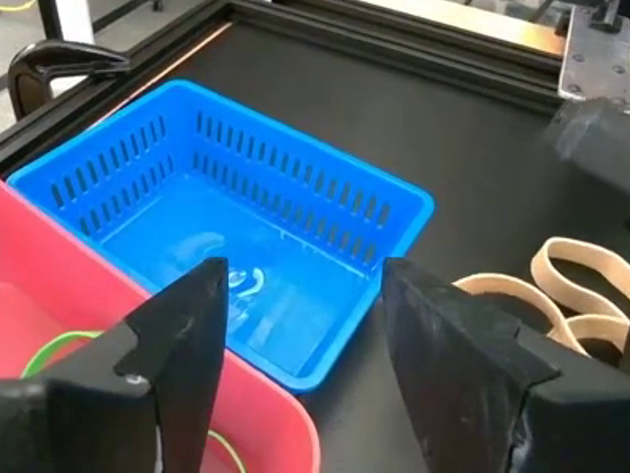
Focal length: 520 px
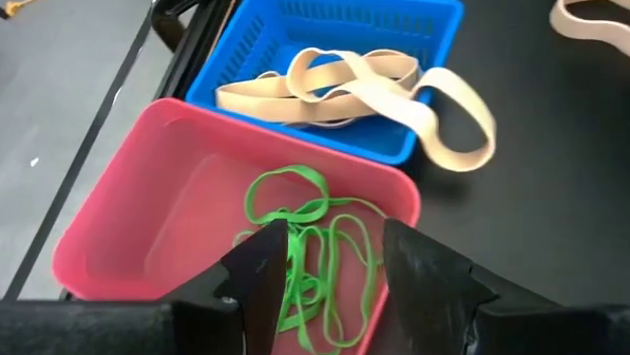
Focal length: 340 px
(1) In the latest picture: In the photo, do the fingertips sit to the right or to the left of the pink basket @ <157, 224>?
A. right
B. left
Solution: A.
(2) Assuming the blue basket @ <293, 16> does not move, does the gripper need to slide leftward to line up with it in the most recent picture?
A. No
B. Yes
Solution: B.
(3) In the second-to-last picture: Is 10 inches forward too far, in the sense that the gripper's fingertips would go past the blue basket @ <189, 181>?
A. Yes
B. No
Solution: A.
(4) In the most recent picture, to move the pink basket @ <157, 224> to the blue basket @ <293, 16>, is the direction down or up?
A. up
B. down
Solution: A.
